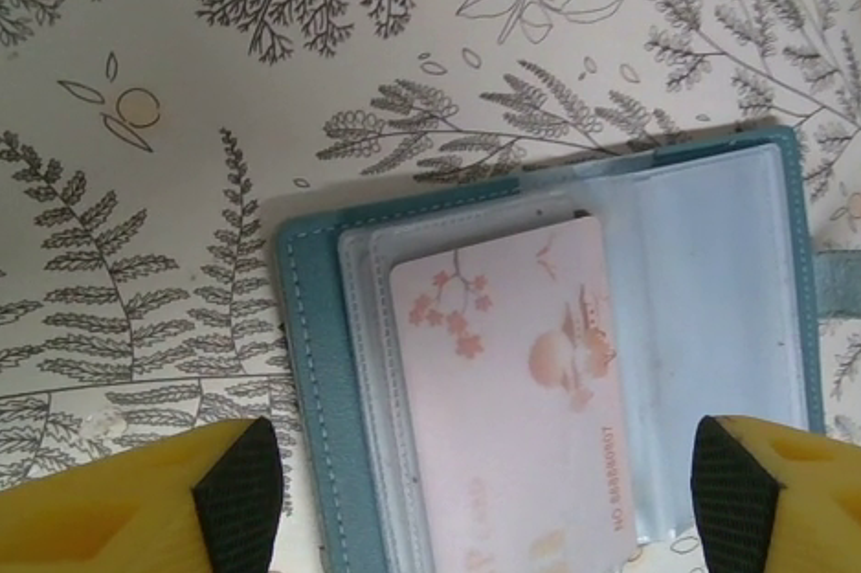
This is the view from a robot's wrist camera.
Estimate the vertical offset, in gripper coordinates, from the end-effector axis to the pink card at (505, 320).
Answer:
down 2.1 centimeters
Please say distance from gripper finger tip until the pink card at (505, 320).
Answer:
6.2 centimeters
